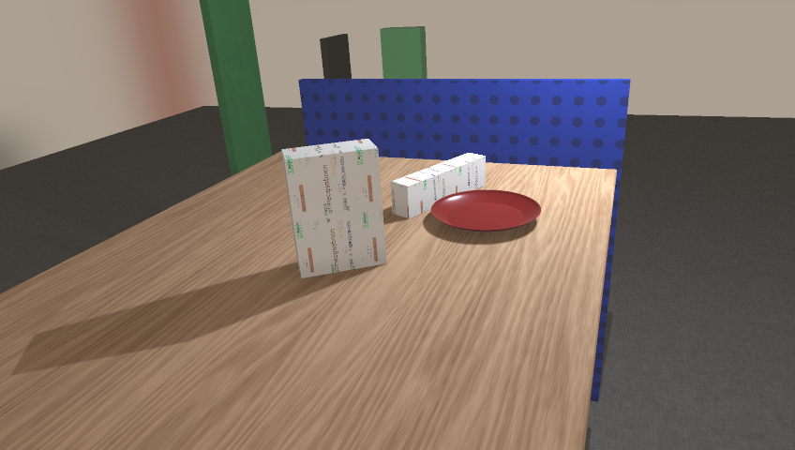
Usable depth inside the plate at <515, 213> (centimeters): 1.7
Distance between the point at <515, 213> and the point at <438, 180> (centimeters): 16.3
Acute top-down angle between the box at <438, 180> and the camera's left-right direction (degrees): 45
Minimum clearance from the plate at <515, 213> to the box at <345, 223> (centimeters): 12.3
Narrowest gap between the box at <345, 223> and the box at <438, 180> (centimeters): 13.4
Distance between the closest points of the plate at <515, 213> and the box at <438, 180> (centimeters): 1.2
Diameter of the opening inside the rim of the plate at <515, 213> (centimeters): 19.8
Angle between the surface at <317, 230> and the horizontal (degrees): 90
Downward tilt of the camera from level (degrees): 23
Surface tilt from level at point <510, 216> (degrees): 0
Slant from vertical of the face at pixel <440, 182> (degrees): 0
